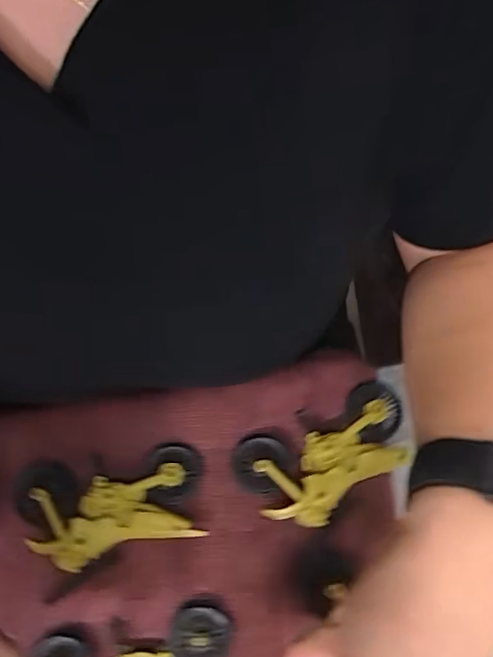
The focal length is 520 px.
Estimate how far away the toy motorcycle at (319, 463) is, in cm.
33.6
